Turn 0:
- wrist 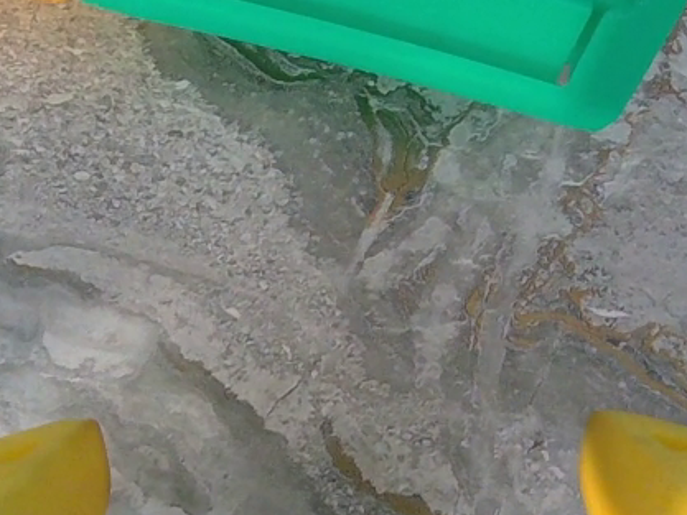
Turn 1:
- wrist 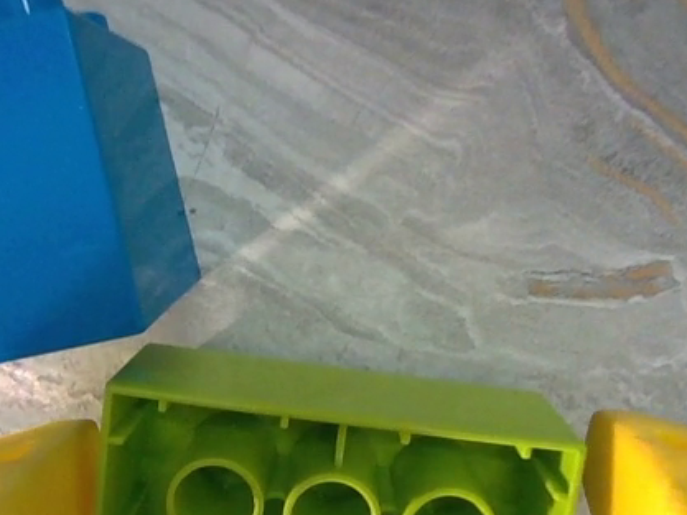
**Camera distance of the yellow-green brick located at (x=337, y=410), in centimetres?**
about 8.8 centimetres

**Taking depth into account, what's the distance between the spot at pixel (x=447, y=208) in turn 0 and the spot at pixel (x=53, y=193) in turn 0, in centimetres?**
about 9.6 centimetres

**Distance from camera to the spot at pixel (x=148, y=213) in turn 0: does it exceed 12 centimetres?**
yes

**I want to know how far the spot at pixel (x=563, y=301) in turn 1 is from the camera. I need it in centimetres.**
about 10.7 centimetres

